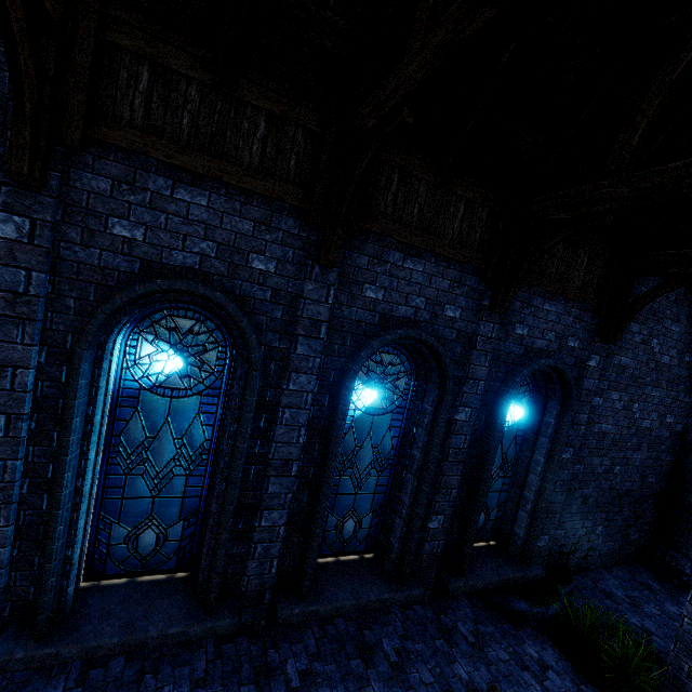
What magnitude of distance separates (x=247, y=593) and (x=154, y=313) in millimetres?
4002

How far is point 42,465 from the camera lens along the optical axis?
12.2 feet

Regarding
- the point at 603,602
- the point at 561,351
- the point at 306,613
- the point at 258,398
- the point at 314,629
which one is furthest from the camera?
the point at 603,602

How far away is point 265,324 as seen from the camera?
172 inches

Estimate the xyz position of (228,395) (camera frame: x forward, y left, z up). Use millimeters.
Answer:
(4645, 1575, -660)

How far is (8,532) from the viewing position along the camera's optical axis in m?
3.63

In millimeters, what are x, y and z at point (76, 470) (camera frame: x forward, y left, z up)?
(3764, 2934, -1358)

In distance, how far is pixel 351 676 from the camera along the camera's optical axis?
468 centimetres

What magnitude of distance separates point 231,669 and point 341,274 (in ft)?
17.4

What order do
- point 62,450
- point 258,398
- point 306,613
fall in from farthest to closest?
1. point 306,613
2. point 258,398
3. point 62,450

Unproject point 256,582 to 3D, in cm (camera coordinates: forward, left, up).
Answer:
(484, 125, -331)

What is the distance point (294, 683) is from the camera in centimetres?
443

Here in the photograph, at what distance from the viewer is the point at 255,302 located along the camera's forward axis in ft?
14.0

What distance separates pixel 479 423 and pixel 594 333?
124 inches

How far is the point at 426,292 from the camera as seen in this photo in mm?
5207

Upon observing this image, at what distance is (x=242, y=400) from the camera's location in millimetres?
4270

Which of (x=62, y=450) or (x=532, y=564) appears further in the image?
(x=532, y=564)

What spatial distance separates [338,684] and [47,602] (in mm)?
3633

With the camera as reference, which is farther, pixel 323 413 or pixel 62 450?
pixel 323 413

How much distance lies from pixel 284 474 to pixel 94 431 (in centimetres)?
229

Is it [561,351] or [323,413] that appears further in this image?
[561,351]

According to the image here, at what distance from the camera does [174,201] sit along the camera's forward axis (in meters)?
3.77

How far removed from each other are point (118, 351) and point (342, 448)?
11.1ft
